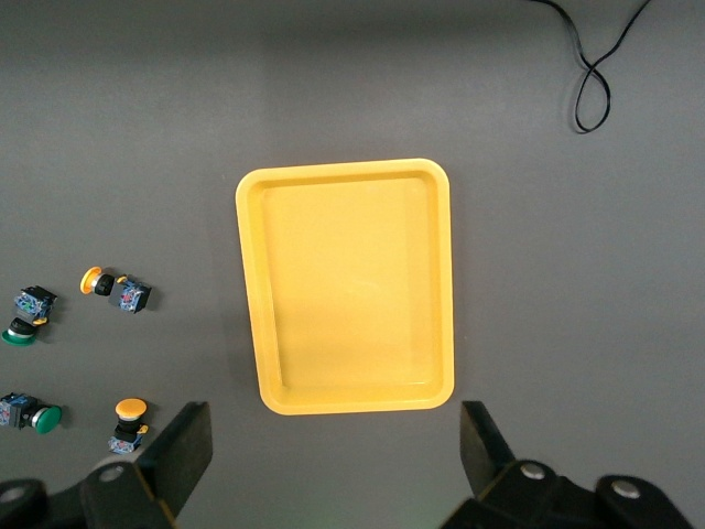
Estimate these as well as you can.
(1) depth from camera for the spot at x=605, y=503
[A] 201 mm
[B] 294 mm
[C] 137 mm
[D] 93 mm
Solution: [D]
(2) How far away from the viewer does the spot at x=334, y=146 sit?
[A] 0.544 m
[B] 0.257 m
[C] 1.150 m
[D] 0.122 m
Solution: [A]
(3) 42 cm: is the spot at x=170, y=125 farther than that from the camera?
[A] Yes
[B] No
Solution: [A]
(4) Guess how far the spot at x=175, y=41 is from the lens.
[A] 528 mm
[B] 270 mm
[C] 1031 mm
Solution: [A]
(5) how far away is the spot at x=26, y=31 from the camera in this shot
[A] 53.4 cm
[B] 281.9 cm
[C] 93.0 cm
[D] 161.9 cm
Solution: [A]
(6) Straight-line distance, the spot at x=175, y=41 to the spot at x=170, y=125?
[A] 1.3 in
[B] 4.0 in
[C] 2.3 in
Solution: [B]
